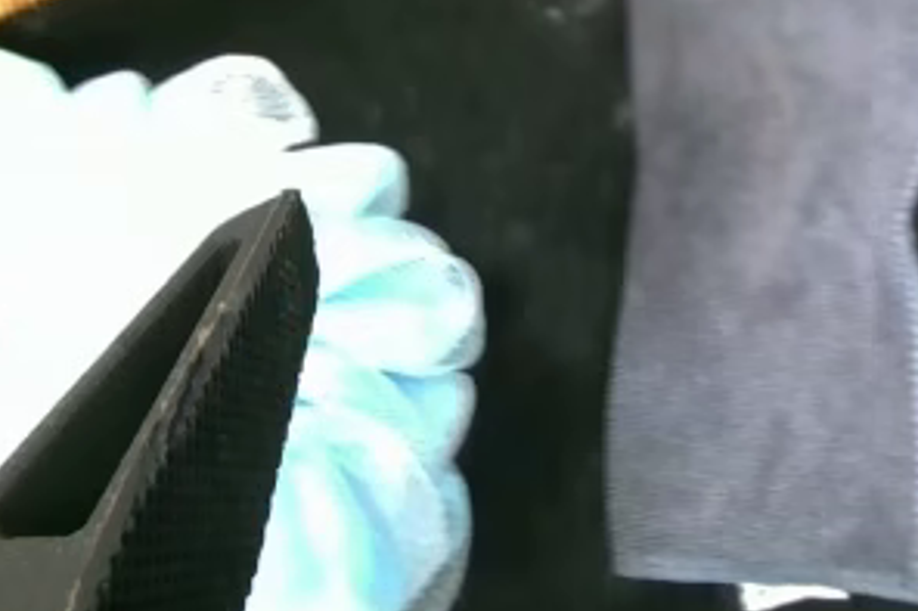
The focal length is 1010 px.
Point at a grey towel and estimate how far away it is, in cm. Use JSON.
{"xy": [779, 392], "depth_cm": 25.2}
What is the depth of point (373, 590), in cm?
17.5
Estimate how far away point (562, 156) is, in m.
0.281
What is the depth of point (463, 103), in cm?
28.0
